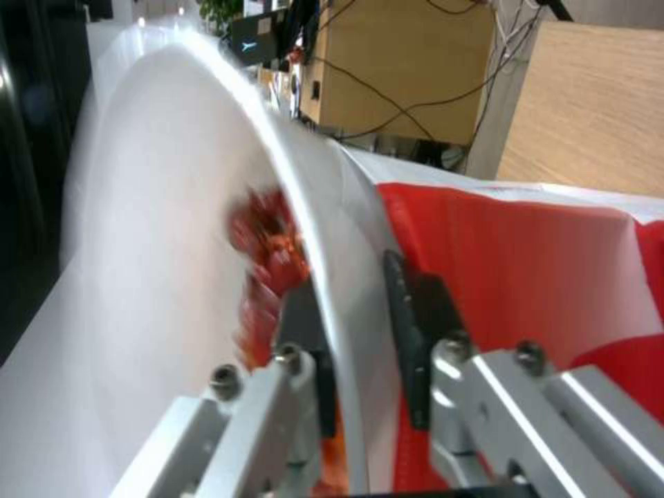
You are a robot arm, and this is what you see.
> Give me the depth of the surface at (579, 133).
0.344 m
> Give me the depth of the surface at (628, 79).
0.303 m
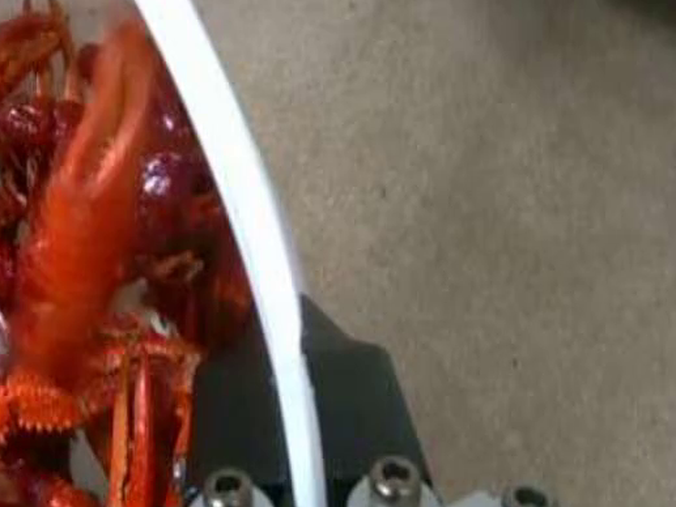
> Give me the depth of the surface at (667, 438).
0.673 m
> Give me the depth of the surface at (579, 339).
0.717 m
